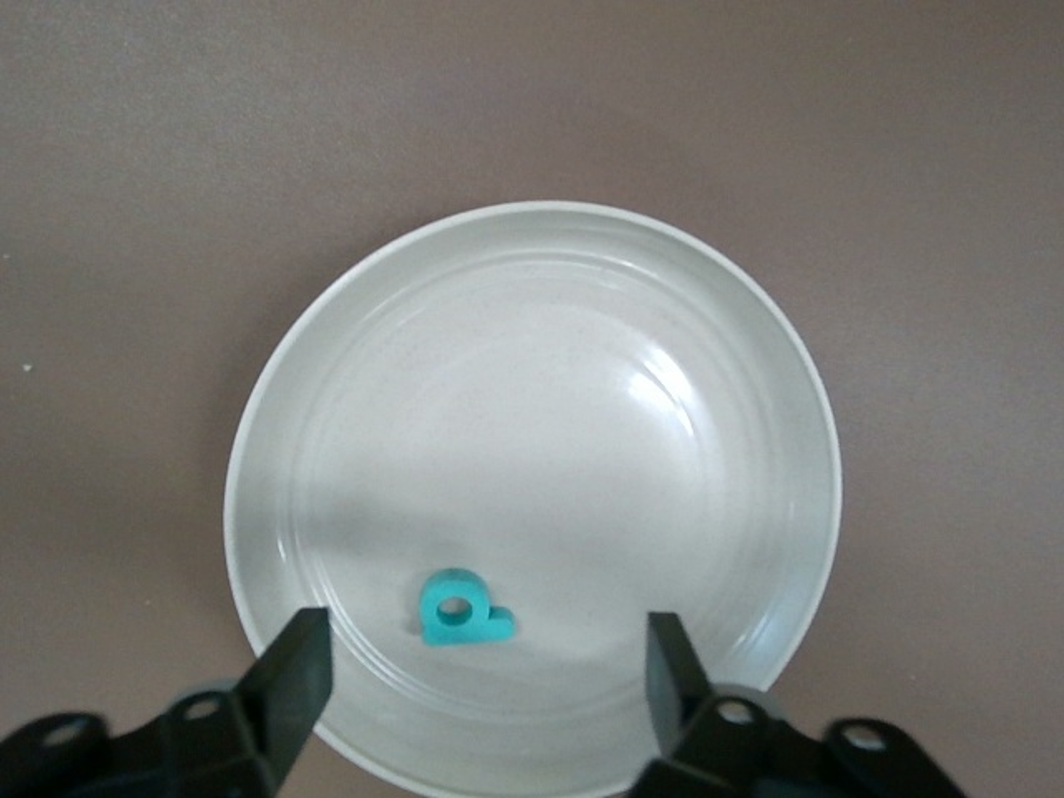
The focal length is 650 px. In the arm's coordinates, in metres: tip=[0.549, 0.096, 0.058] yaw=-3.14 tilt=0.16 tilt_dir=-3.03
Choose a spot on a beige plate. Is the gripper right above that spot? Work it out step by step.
Beige plate: pixel (549, 366)
Where the gripper would land: (476, 557)
Gap right in the picture ≈ 0.026 m
Gap up in the picture ≈ 0.065 m
Picture right, in the arm's axes = (cos(yaw), sin(yaw)) = (cos(-3.14), sin(-3.14)) = (-1.000, -0.002)
Picture up, in the arm's axes = (-sin(yaw), cos(yaw)) = (0.002, -1.000)
Move = gap right × picture right + gap up × picture up = 0.026 × (-1.000, -0.002) + 0.065 × (0.002, -1.000) = (-0.026, -0.065) m
Goal = tip + move = (0.549, 0.096) + (-0.026, -0.065) = (0.523, 0.031) m
Length of the move = √((-0.026)² + (-0.065)²) = 0.070 m
Lined up (within 0.02 m)? 0.070 ≥ 0.02, so no
